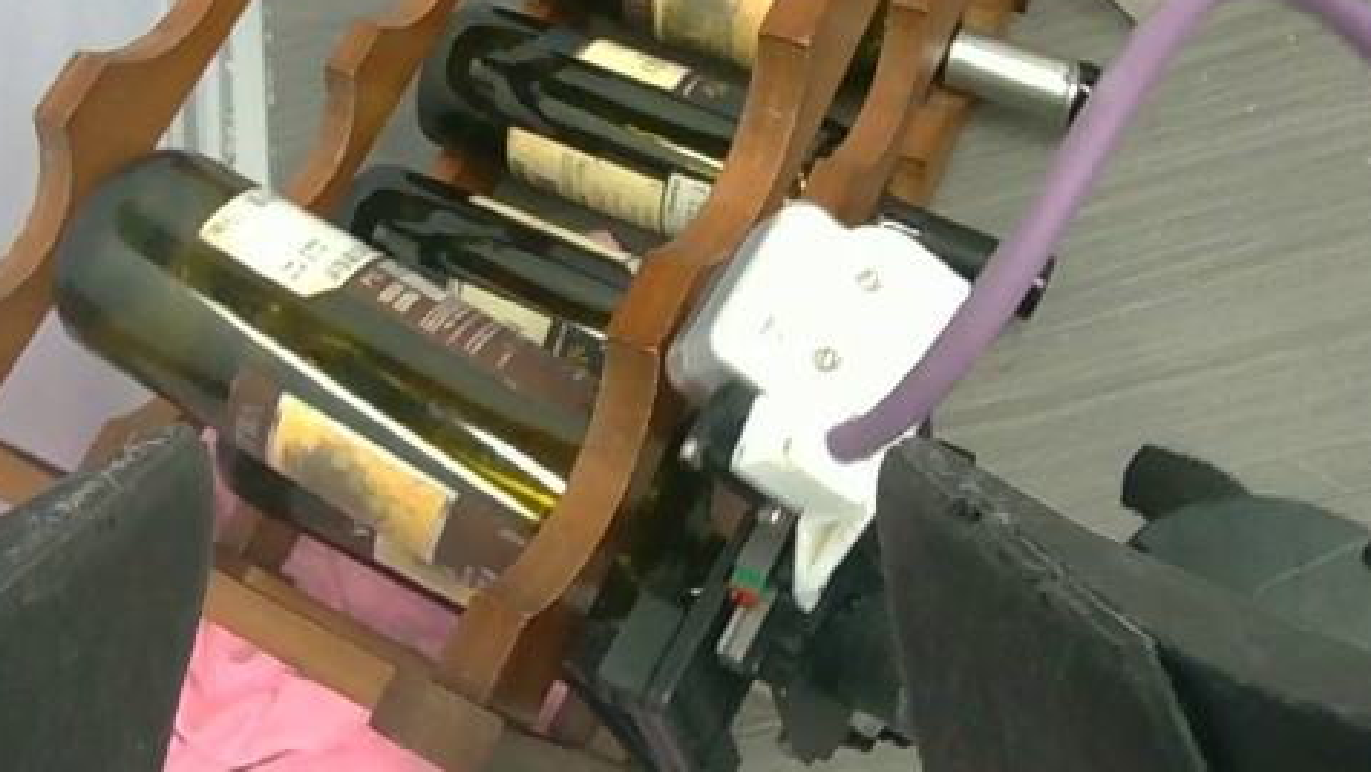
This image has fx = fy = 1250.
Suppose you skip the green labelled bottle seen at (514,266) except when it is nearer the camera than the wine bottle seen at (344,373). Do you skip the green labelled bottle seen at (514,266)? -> yes
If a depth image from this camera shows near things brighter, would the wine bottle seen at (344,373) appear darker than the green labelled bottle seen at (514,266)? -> no
